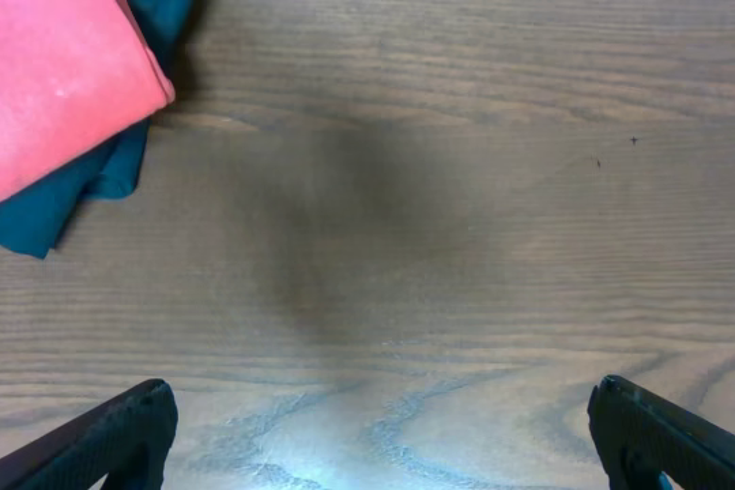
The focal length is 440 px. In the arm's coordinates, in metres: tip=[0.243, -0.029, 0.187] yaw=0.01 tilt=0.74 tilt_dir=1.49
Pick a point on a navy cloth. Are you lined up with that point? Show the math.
Navy cloth: at (22, 223)
Spot straight below the gripper: (353, 381)
Gap right in the picture ~ -0.194 m
Gap up in the picture ~ 0.085 m
Picture right, in the arm's axes = (cos(yaw), sin(yaw)) = (cos(0.01), sin(0.01)) = (1.000, 0.010)
Picture up, in the arm's axes = (-sin(yaw), cos(yaw)) = (-0.010, 1.000)
Move = gap right * picture right + gap up * picture up = -0.194 * (1.000, 0.010) + 0.085 * (-0.010, 1.000) = (-0.195, 0.083) m
New position = tip + move = (0.243, -0.029) + (-0.195, 0.083) = (0.048, 0.054) m
Distance to move = sqrt((-0.195)**2 + 0.083**2) = 0.212 m
Lined up (within 0.02 m)? 0.212 >= 0.02, so no
